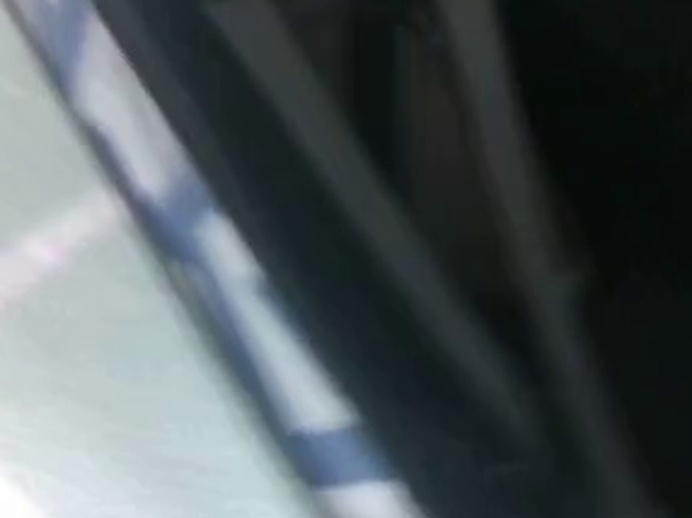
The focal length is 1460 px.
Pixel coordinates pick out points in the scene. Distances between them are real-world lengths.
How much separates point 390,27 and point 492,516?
56 mm

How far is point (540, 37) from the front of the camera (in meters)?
0.172

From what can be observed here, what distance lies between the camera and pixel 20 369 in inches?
7.07

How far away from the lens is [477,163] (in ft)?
0.544

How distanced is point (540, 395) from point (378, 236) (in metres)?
0.025

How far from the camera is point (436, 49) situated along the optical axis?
168mm

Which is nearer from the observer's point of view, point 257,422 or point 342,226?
point 342,226

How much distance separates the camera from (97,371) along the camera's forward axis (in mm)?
181

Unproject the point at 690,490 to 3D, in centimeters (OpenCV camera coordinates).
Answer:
(4.1, 2.7, 17.0)

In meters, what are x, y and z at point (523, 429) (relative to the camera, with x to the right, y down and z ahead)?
(0.019, 0.019, 0.160)

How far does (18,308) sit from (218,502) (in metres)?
0.033

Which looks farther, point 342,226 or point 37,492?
point 37,492

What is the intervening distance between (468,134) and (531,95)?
0.42 inches

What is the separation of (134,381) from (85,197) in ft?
0.077

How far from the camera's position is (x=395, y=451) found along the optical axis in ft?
0.505

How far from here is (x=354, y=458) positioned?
162 mm

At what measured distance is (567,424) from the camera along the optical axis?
6.42 inches

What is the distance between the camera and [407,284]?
158 mm

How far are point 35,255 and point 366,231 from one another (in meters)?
0.046

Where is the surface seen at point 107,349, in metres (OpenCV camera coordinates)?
(-0.029, 0.011, 0.182)
